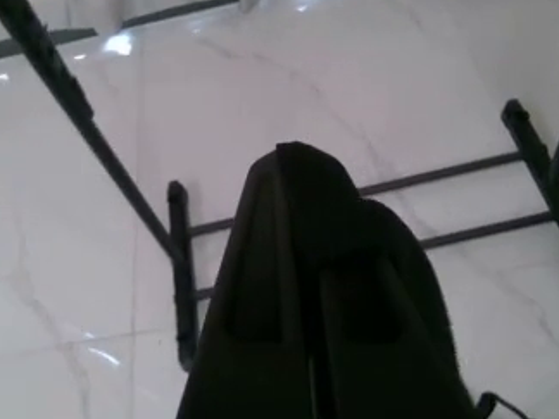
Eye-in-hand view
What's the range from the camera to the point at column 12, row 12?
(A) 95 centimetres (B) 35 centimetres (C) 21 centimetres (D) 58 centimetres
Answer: D
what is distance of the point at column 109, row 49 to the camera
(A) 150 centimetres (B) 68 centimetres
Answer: A
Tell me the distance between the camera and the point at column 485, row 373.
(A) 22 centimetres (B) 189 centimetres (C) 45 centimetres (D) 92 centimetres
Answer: D
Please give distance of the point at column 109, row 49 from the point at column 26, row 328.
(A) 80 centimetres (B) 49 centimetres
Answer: A
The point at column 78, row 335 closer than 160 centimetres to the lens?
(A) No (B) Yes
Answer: B
